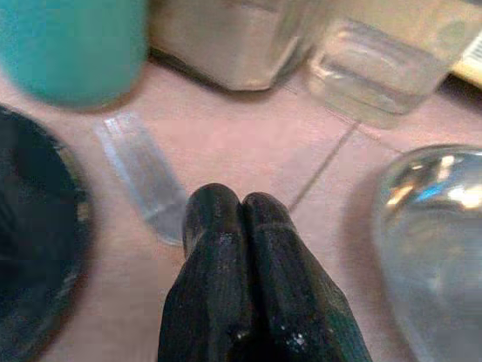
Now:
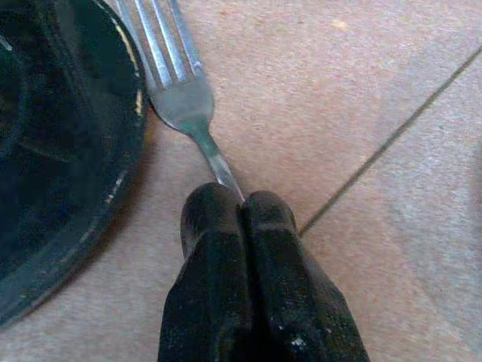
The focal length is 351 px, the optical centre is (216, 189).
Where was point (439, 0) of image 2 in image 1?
[304, 118]
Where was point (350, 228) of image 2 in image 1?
hidden
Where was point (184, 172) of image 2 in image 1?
[122, 265]
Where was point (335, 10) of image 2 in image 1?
[233, 126]
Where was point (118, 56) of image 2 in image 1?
[62, 175]
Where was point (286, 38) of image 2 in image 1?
[196, 150]
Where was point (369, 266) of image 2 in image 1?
hidden
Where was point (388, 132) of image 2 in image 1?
hidden
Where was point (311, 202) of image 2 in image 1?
hidden
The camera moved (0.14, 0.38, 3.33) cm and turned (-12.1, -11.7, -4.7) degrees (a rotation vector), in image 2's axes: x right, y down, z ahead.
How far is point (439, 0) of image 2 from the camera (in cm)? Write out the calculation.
Same point in image 1: (304, 118)
Lens distortion: small
Corrected for the turn = (304, 118) rotated by (12.1, 11.7, 4.7) degrees = (405, 38)
Parallax in y = 38 - 0 = 38 px
Pixels from centre = 38 - 189 = -151 px
Depth = (focal length * move down - pixels from centre * move ahead) / parallax = (351 * 0.38 - (-151) * 3.33) / 38 = (133.38 - (-502.83)) / 38 = 636.21 / 38 = 16.7 cm
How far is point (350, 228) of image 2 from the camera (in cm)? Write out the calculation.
Same point in image 1: hidden, so can't triangulate
Depth ≈ 11.4 cm
